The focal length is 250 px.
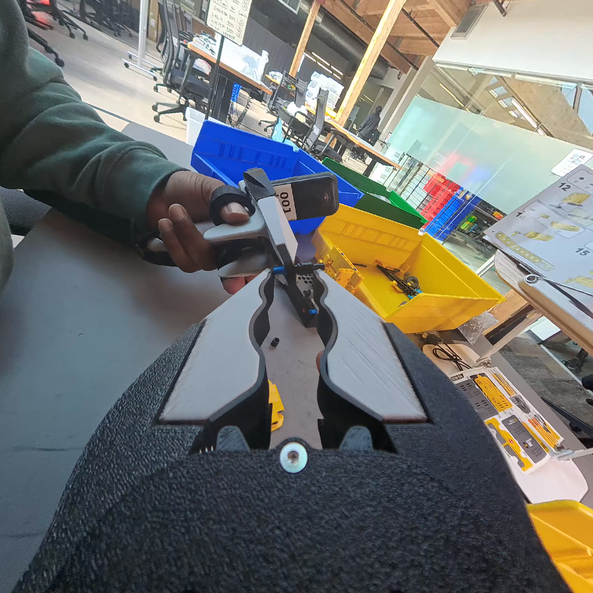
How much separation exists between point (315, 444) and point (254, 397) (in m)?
0.177

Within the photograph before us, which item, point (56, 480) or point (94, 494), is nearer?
point (94, 494)

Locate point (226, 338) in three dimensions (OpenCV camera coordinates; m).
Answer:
(-0.025, 0.015, 0.087)

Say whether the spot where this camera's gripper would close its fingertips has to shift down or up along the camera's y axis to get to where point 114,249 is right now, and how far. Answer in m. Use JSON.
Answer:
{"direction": "up", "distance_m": 0.037}

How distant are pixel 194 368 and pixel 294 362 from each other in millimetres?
200

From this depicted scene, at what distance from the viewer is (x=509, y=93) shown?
3.775m

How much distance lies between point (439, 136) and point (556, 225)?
5691mm

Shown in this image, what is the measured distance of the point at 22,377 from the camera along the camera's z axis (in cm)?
16.1

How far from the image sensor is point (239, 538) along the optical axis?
0.041m

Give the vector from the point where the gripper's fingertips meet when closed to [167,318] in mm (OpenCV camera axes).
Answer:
(-123, 36, 85)

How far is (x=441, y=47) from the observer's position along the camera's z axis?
14.323ft

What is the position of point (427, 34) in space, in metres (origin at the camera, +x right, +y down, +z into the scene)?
(2.530, -5.051, 4.790)

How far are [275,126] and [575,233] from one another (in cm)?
270.5

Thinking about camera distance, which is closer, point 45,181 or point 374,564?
point 374,564

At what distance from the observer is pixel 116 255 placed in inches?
10.43

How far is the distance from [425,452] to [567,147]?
4917 millimetres

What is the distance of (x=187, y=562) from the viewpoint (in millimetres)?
39

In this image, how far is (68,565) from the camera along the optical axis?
1.53 inches

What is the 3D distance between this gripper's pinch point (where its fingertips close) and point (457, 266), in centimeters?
48.5

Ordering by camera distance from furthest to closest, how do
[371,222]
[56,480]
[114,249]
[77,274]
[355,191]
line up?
1. [355,191]
2. [371,222]
3. [114,249]
4. [77,274]
5. [56,480]

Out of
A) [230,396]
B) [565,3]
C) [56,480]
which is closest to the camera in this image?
[230,396]

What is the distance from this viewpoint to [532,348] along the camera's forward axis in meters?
2.741

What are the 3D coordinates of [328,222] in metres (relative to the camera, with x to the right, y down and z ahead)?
(0.054, -0.127, 0.424)

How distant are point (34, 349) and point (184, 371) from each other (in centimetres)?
18.0

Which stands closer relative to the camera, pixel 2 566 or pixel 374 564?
pixel 374 564

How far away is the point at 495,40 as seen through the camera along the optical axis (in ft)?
11.943

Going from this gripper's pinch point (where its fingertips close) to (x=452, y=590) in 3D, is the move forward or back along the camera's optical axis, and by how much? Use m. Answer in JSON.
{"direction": "back", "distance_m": 0.116}
